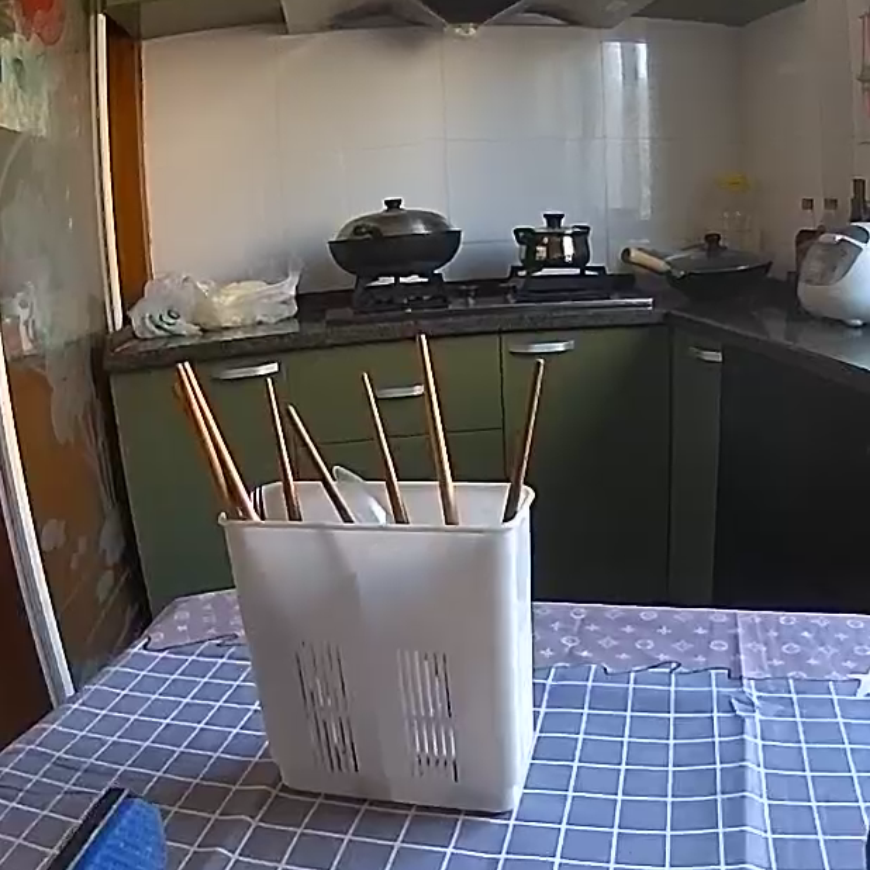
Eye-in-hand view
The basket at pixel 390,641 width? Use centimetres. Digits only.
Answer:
14.1
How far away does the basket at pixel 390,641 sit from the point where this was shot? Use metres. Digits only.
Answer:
0.400
